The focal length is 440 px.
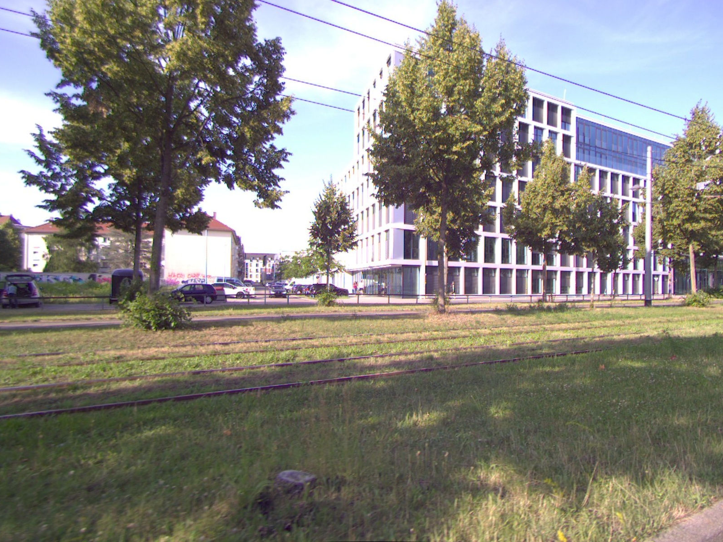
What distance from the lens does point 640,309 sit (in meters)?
20.8

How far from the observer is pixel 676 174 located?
28.0 metres

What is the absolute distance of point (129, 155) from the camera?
45.1 feet

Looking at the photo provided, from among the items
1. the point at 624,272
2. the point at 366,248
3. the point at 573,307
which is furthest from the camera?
the point at 624,272

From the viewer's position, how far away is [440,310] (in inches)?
669

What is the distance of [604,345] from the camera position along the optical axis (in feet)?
29.8

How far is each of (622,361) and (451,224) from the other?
22.0 metres

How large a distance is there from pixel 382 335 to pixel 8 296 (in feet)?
86.3

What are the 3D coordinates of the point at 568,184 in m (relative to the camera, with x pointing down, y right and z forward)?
(-6.79, 16.92, 35.76)

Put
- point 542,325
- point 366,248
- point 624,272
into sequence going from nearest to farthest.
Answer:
point 542,325, point 366,248, point 624,272

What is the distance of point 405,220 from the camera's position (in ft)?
147

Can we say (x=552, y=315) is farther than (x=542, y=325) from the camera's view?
Yes

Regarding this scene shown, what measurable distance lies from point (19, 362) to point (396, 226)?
126ft

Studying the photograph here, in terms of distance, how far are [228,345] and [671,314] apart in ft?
58.8

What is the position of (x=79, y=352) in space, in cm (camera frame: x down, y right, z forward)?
(145, -517, 834)

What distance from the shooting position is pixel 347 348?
8841mm

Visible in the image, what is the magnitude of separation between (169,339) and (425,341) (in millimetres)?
5841

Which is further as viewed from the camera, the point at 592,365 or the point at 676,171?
the point at 676,171

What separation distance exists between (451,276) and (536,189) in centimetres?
1547

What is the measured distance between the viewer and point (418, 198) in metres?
19.6

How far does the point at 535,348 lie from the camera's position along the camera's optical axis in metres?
9.01

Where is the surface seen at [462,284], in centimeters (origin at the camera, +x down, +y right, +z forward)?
(143, 1120, 4878)

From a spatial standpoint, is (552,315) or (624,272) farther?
(624,272)
